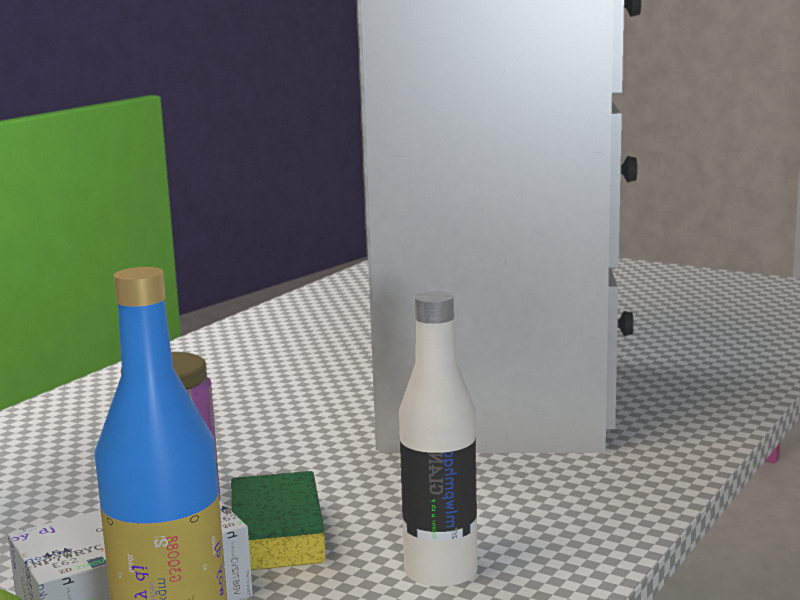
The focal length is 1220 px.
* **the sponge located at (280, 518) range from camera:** 101.9 centimeters.
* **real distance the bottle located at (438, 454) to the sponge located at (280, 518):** 16.5 centimeters.
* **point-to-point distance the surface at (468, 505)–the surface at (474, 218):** 30.5 centimeters.
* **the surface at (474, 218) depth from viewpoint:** 115.2 centimeters.
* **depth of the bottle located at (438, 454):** 93.8 centimeters.
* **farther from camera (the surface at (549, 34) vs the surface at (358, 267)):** The surface at (358, 267).
